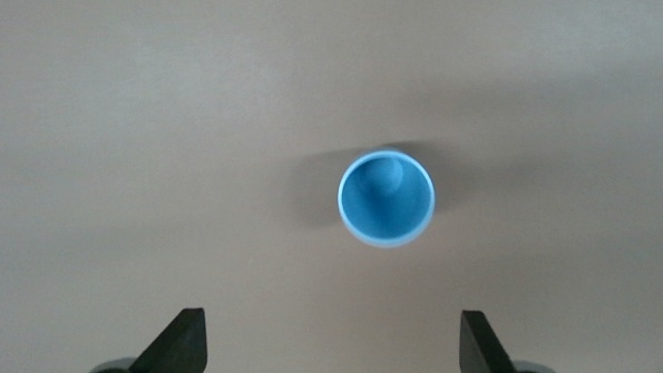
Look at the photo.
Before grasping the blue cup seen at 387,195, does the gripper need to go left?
no
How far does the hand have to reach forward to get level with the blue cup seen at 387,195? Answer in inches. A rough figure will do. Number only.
11
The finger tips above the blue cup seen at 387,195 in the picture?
no
